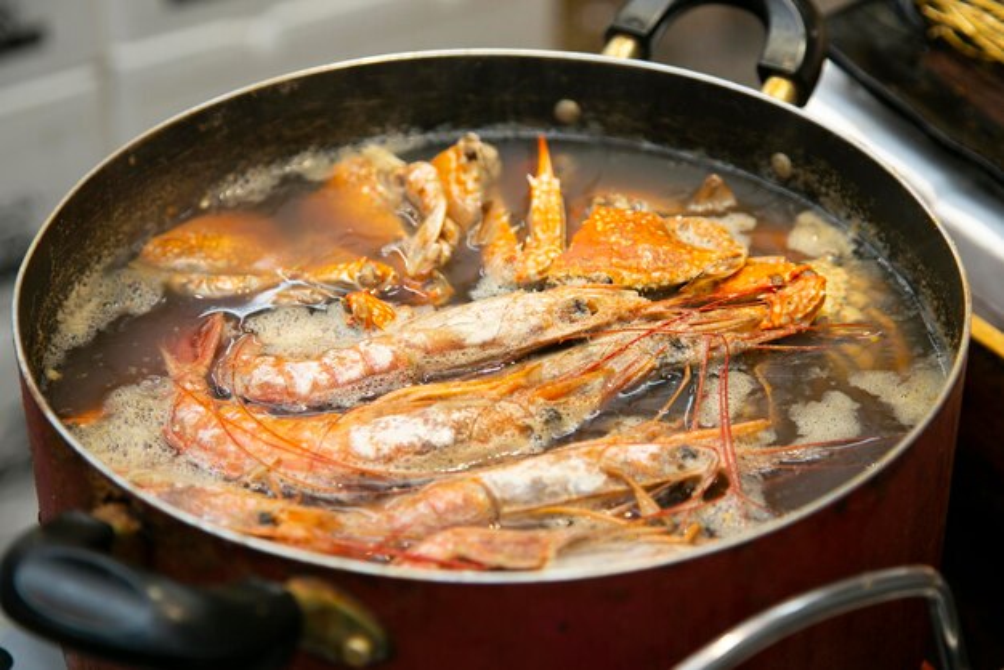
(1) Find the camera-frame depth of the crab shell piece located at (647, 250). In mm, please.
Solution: It's 617 millimeters away.
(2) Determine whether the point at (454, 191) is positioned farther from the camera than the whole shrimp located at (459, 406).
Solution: yes
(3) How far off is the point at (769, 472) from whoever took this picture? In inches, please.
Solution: The camera is 21.4 inches from the point at (769, 472).
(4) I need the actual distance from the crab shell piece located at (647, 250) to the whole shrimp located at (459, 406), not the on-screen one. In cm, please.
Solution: I get 9.0 centimeters.
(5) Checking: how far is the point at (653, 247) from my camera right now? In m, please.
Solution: 0.618 meters or so.
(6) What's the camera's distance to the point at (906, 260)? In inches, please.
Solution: Estimated at 24.6 inches.
